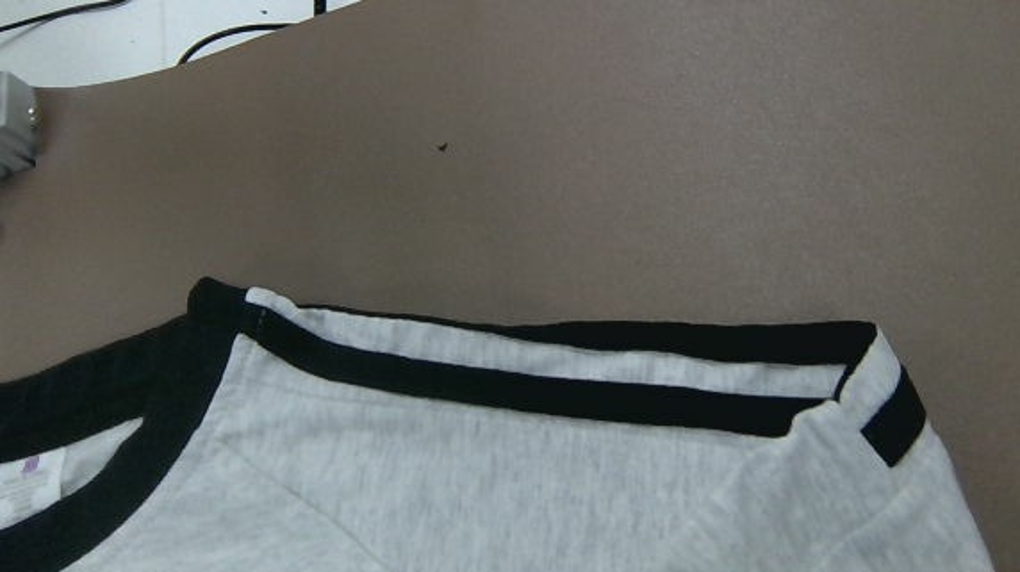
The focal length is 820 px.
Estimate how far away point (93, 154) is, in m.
0.325
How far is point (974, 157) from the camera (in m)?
0.257
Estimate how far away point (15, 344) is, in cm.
29.7
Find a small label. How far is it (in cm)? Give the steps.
Pixel: (29, 480)
Opposite edges: (25, 459), (38, 511)
Span in pixels = sqrt((38 - 25)**2 + (511 - 459)**2) = 54 px
Physical span ~ 1.8 cm
Depth = focal length * physical span / span in pixels = 820 * 1.8 / 54 = 27.3 cm
